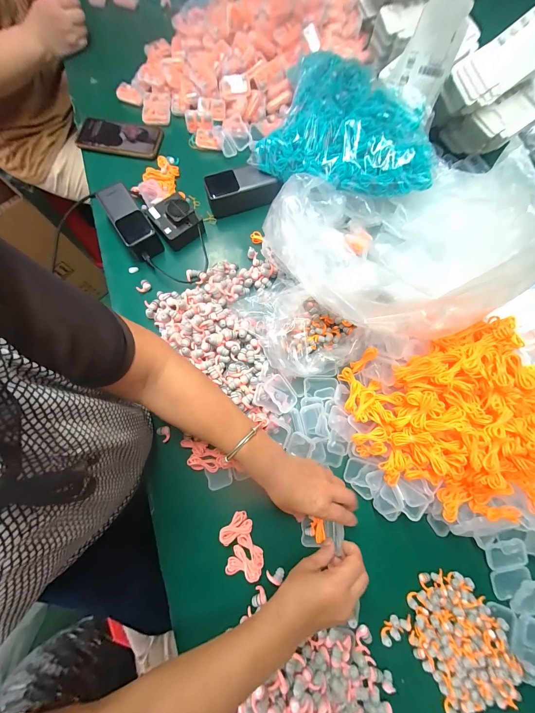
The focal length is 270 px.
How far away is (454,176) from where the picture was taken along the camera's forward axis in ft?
1.311

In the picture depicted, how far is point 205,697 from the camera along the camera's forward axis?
0.820 feet

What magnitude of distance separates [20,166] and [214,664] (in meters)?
1.163

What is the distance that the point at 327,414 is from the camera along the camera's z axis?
41.0 cm

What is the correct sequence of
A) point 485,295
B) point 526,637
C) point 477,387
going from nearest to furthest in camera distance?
point 485,295 → point 477,387 → point 526,637

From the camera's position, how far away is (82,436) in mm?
238

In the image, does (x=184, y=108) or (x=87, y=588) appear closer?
(x=87, y=588)

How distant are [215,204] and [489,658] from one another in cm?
77.4

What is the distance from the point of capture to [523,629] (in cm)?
37.3

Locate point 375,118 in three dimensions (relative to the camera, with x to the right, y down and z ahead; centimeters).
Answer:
(16.9, -37.2, 42.4)

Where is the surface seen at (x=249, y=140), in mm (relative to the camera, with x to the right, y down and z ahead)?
(-34, -415, 522)

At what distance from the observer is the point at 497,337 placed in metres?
0.347

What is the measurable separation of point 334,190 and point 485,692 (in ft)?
2.404

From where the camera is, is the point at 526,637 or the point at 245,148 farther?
the point at 245,148

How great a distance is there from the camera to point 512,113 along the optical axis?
494 mm

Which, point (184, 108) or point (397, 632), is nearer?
point (397, 632)

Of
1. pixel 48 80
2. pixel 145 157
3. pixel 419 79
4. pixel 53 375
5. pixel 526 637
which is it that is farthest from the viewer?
pixel 48 80

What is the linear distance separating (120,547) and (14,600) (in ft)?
0.876

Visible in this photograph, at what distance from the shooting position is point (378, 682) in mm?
355

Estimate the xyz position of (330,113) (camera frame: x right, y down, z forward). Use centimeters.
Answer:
(10.2, -39.2, 43.8)

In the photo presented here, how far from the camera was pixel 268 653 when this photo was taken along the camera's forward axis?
27.7cm

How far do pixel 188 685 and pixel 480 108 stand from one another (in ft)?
2.943

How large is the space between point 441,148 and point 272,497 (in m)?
0.727
